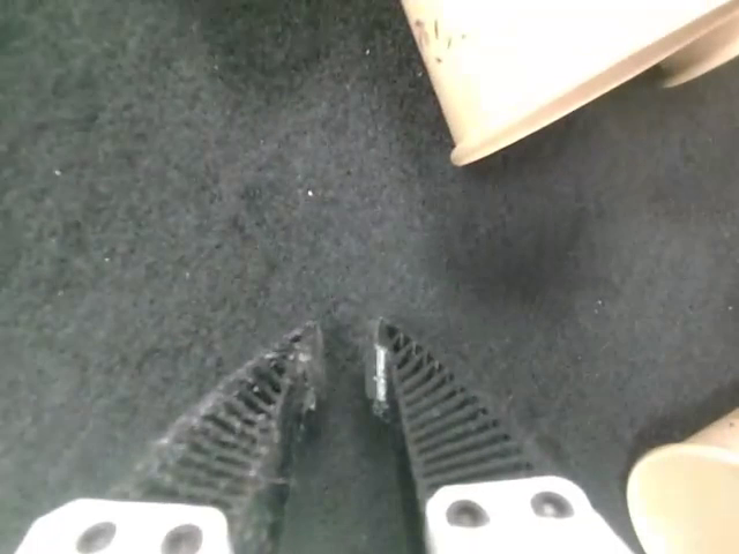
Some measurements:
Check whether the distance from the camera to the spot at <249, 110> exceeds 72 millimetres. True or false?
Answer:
true
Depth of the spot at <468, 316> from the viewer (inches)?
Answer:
5.7 inches
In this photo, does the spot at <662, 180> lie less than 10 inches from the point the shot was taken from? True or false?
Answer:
true
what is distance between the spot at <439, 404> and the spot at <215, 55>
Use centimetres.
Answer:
10.2 centimetres
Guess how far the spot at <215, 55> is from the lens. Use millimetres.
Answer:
135 millimetres
